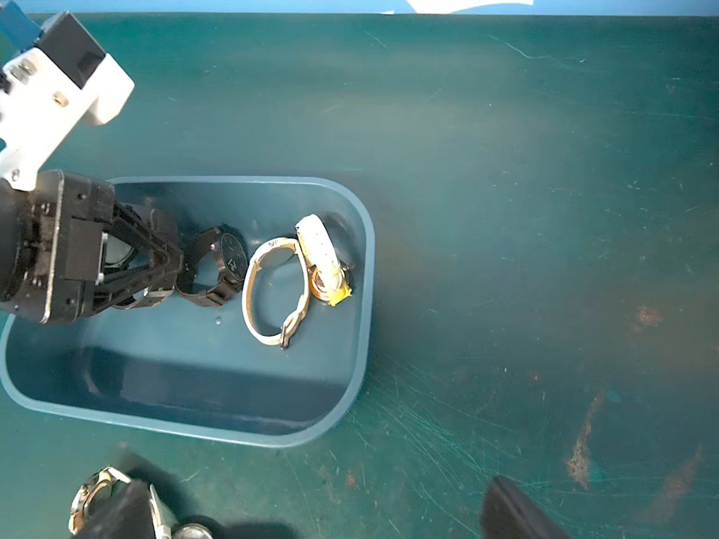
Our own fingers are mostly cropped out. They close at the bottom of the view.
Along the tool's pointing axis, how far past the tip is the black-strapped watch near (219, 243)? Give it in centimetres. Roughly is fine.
22 cm

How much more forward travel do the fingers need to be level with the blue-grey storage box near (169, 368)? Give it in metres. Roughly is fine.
0.18 m

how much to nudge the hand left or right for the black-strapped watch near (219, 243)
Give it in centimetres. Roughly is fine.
left by 7 cm

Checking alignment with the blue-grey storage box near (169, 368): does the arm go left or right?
left

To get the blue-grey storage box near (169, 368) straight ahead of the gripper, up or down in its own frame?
down

